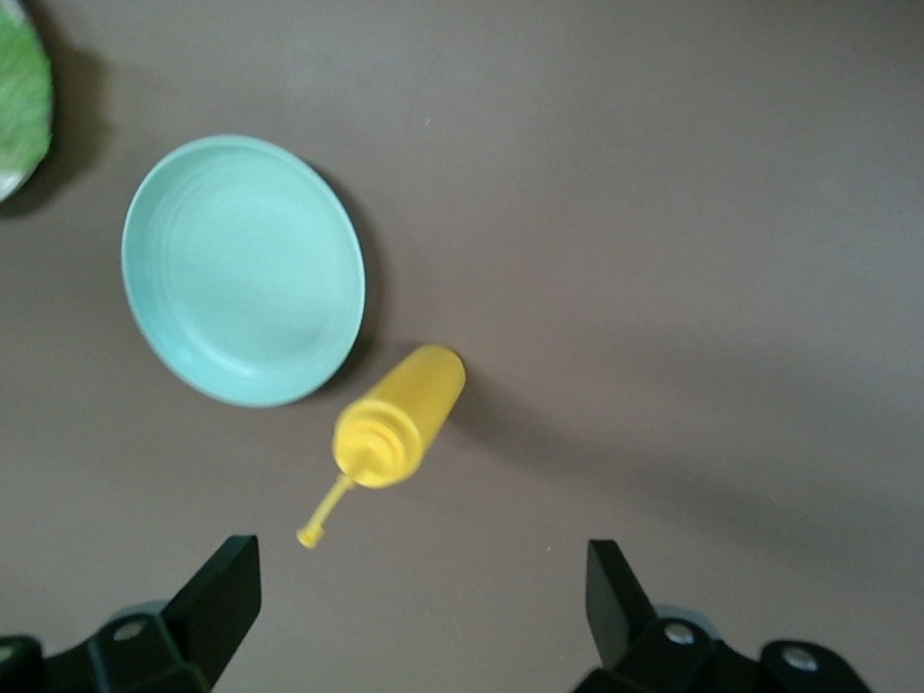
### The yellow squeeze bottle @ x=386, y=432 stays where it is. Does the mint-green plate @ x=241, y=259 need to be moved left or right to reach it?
Right.

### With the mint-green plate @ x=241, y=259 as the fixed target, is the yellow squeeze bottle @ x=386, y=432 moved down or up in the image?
Up.

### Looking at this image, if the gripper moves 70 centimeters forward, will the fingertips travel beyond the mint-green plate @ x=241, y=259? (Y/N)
Y.

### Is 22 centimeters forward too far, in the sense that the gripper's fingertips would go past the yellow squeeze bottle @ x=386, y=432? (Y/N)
Y.

